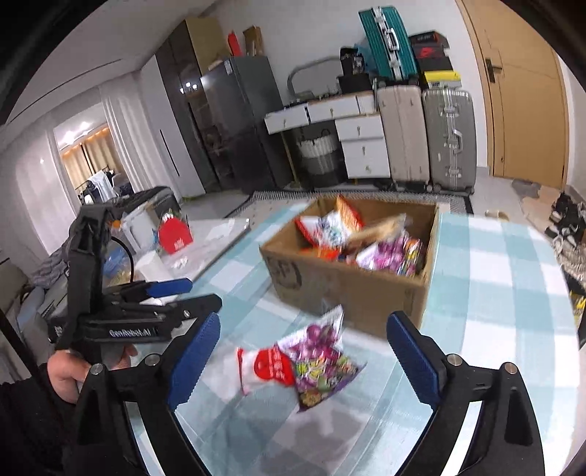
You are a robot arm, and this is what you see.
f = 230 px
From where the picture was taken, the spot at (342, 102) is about 153.8 centimetres away.
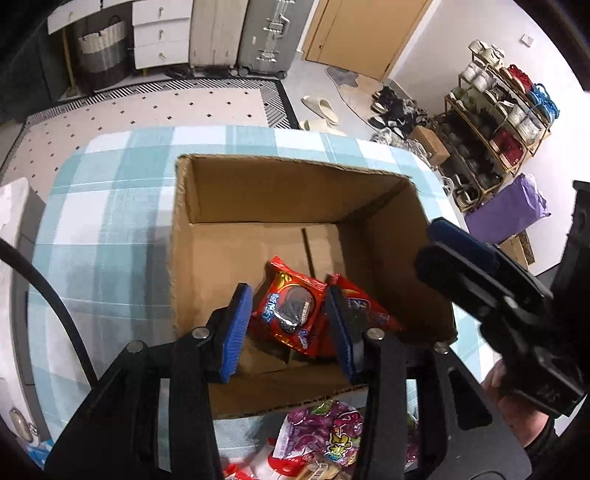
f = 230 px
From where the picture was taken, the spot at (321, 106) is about 131.9 centimetres away.
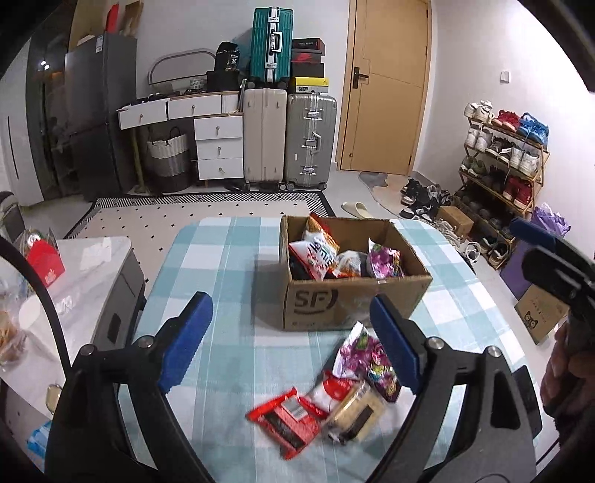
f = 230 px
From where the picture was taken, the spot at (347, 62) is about 179.0 centimetres away.
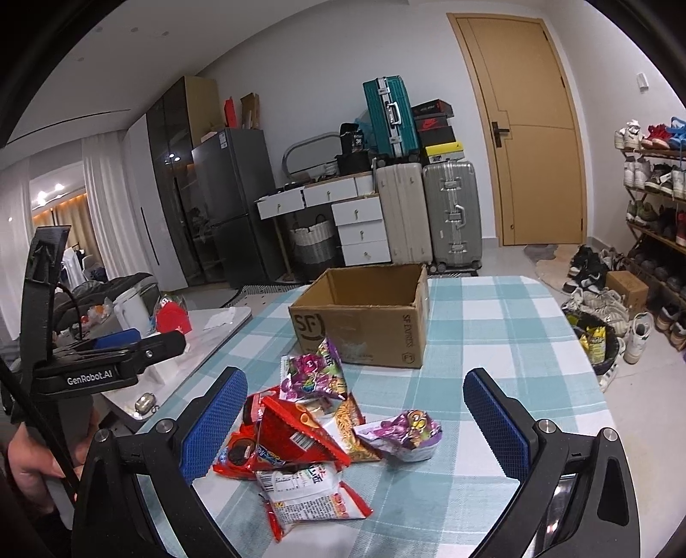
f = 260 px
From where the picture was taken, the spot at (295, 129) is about 219.4 centimetres away.
